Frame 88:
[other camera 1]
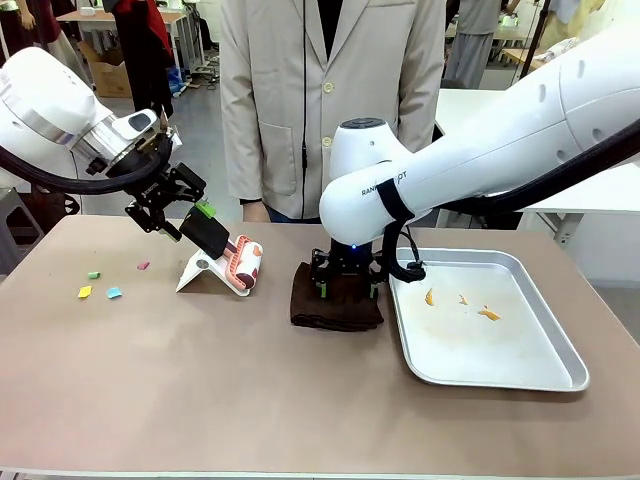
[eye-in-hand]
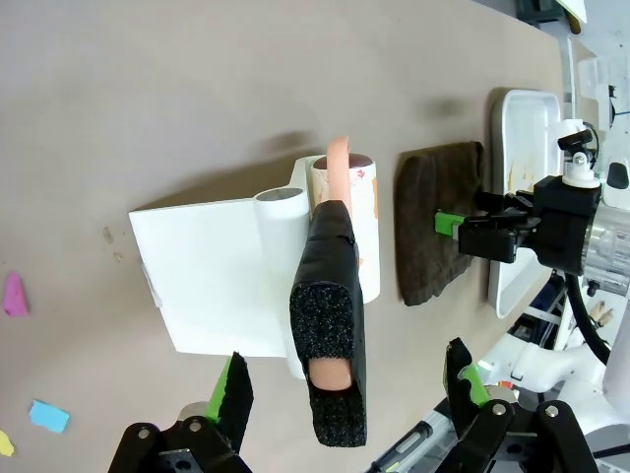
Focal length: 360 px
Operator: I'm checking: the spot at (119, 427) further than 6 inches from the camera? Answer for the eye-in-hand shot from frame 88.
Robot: Yes.
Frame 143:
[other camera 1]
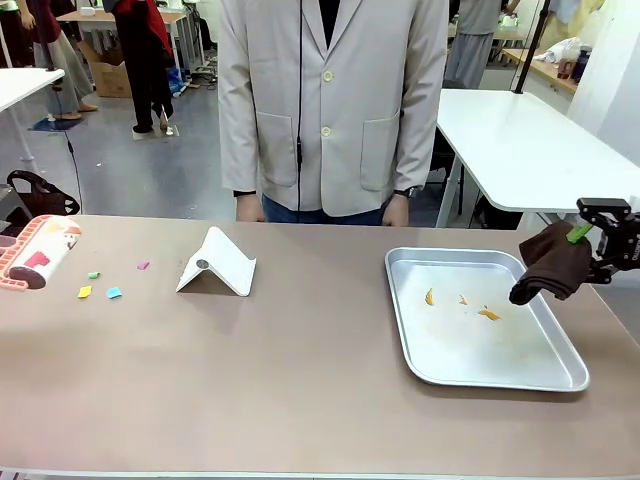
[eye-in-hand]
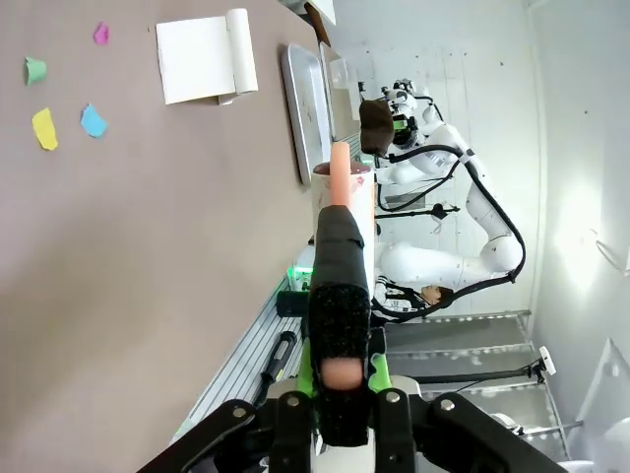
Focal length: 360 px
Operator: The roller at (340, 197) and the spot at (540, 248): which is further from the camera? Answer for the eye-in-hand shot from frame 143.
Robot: The spot at (540, 248).
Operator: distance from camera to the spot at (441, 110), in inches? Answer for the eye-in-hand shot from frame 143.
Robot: 144.3 inches.
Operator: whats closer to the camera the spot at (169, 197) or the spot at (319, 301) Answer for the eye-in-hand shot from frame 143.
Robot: The spot at (319, 301).
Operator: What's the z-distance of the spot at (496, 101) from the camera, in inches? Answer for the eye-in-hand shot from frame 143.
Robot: 135.0 inches.
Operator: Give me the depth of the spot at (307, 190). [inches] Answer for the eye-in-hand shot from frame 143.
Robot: 34.6 inches.
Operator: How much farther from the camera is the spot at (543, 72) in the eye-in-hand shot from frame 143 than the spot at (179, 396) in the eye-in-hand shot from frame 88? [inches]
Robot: 108.3 inches.
